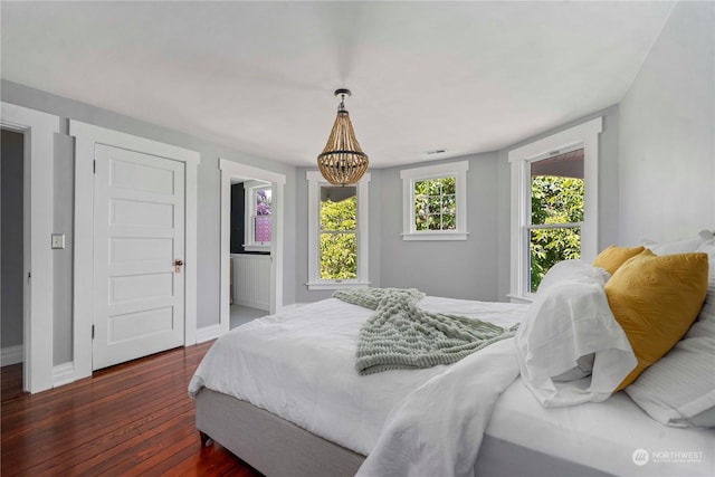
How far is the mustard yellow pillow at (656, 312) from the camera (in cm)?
89.5
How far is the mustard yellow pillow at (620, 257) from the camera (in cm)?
147.7
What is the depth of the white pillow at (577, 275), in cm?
147.9
